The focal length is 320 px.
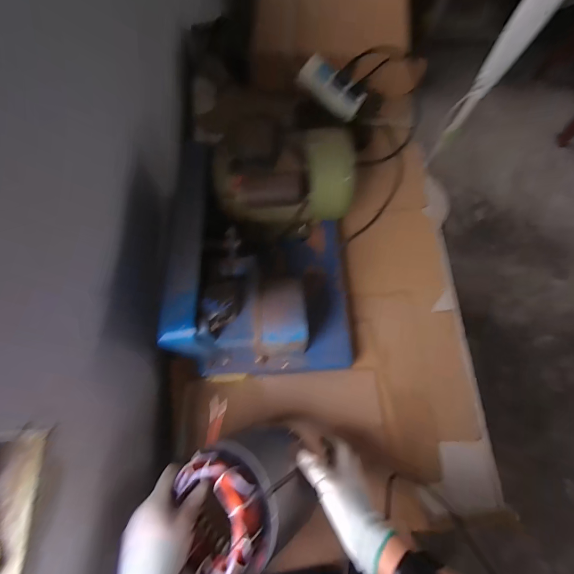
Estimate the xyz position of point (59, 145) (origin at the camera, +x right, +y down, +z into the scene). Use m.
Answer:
(-0.199, -0.124, 0.281)

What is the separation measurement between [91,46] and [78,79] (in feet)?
0.441

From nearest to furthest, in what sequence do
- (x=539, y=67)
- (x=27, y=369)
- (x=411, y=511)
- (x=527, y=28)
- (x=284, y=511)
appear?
(x=27, y=369) → (x=284, y=511) → (x=411, y=511) → (x=527, y=28) → (x=539, y=67)

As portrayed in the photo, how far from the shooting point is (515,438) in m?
1.289

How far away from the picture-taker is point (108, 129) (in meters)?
0.349

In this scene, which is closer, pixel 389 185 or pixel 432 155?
pixel 389 185

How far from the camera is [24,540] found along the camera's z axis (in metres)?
0.292

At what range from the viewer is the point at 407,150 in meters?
0.732

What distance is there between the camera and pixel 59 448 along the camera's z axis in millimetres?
342

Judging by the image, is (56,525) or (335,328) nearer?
(56,525)

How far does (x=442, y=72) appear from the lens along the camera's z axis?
156.5 centimetres

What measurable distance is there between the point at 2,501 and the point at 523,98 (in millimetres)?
2468

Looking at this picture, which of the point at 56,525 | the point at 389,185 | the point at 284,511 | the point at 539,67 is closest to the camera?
the point at 56,525

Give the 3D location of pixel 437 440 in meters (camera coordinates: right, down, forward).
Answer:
(0.269, 0.273, 0.572)

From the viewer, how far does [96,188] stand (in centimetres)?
33.7

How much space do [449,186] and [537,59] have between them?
2.698 ft

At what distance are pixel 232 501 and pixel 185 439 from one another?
0.236m

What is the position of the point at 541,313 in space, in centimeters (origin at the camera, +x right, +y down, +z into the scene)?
(108.2, 11.4, 136.4)

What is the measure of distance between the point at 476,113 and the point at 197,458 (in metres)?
2.319

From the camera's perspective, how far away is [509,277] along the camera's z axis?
141.4cm

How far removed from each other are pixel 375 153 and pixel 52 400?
0.726 meters

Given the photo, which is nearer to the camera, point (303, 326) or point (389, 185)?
point (303, 326)

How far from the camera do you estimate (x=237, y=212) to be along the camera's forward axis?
1.694 feet
